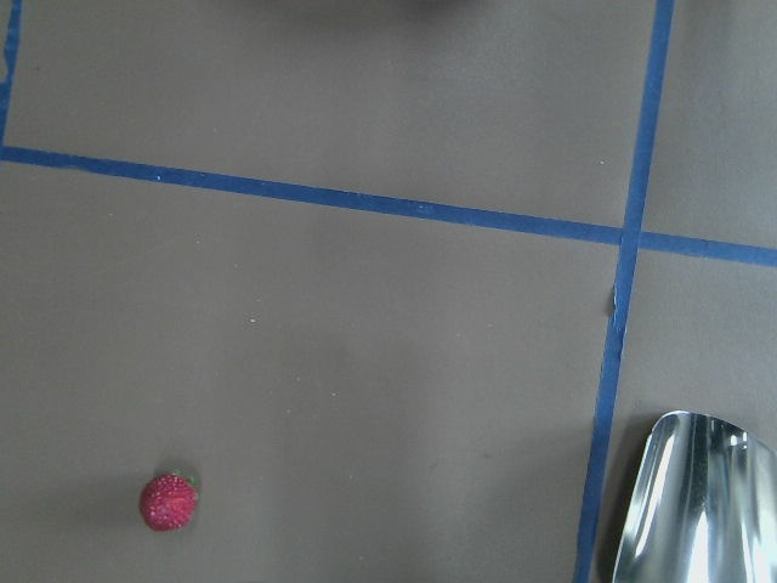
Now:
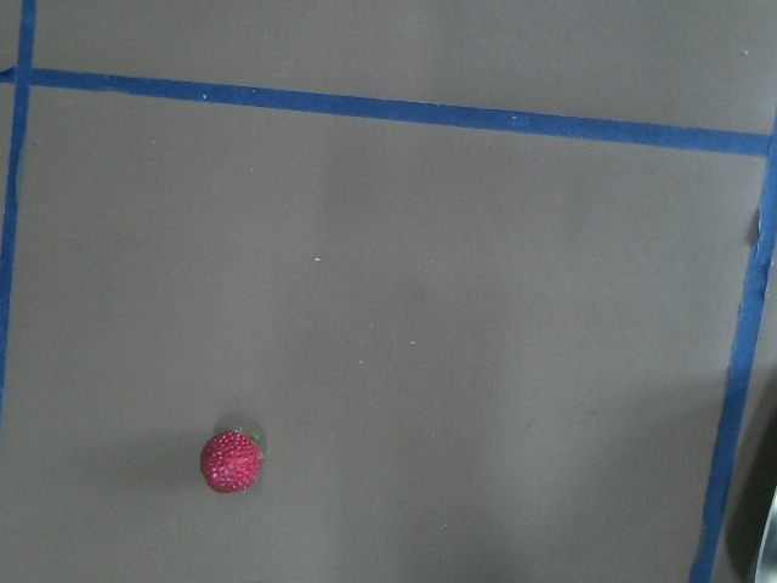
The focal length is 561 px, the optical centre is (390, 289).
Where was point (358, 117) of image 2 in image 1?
[291, 200]
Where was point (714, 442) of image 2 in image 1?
[584, 480]
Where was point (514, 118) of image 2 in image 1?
[420, 207]
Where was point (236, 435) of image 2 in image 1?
[173, 477]
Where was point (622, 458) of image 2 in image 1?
[509, 495]
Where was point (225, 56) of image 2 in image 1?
[178, 145]
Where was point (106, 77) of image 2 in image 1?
[71, 157]
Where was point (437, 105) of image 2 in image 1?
[358, 193]
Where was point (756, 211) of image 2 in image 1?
[612, 289]
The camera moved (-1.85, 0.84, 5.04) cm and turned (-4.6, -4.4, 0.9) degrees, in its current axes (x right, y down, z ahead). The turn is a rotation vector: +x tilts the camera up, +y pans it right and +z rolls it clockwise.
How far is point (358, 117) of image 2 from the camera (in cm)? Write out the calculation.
Same point in image 1: (291, 200)
Lens distortion: small
Corrected for the turn = (291, 200) rotated by (4.6, 4.4, -0.9) degrees = (332, 156)
Disparity in y = 156 − 117 = 39 px
Pixels from centre = 156 − 289 = -133 px
Depth = (focal length × move down − pixels from centre × move ahead) ÷ disparity = (561 × 0.84 − (-133) × 5.04) ÷ 39 = (471.24 − (-670.32)) ÷ 39 = 1141.56 ÷ 39 = 29.3 cm
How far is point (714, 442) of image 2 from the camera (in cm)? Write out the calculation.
Same point in image 1: (584, 480)
Lens distortion: small
Corrected for the turn = (584, 480) rotated by (4.6, 4.4, -0.9) degrees = (631, 432)
Disparity in x = 631 − 714 = -83 px
Pixels from centre = 631 − 390 = 241 px
Depth = (focal length × move right − pixels from centre × move ahead) ÷ disparity = (561 × (-1.85) − 241 × 5.04) ÷ (-83) = (-1037.85 − 1214.64) ÷ (-83) = -2252.49 ÷ (-83) = 27.1 cm
